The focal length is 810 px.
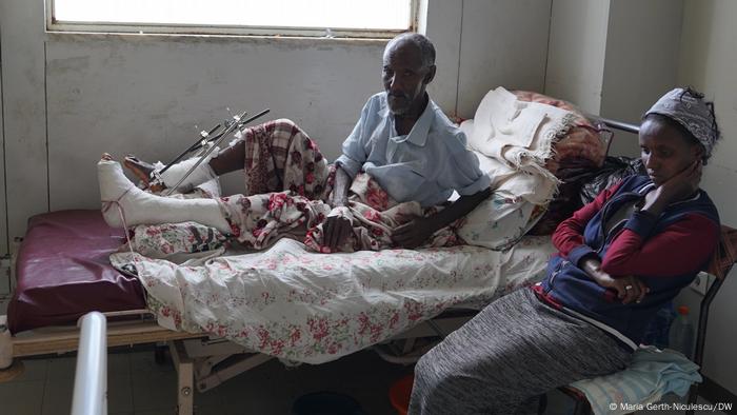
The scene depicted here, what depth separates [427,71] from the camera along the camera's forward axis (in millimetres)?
2723

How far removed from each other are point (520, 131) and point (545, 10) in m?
0.84

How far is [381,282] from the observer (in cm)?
246

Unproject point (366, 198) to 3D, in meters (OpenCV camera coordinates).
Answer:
(-0.01, -0.03, 2.80)

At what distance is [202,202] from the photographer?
8.43ft

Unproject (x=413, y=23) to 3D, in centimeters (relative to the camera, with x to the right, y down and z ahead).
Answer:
(19, -79, 348)

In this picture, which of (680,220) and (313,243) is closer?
(680,220)

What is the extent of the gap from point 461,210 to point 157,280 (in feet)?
3.41

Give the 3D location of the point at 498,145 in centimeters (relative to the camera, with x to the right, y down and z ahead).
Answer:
(47, -22, 295)

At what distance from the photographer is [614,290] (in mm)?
2086

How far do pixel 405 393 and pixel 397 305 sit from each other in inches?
14.0

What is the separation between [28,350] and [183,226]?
1.92 ft

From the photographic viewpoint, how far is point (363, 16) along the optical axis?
3422 mm

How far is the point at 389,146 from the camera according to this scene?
283 cm

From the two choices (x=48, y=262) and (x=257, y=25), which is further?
(x=257, y=25)

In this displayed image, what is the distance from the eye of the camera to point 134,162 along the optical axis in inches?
107

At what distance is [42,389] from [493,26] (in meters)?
2.28

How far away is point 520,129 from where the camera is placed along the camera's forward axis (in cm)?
293

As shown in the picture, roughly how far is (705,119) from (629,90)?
110cm

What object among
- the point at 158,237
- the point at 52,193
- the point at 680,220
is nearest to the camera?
the point at 680,220

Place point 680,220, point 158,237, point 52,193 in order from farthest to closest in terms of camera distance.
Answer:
point 52,193 → point 158,237 → point 680,220

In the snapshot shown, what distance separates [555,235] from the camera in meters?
2.42

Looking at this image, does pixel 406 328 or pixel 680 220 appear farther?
pixel 406 328
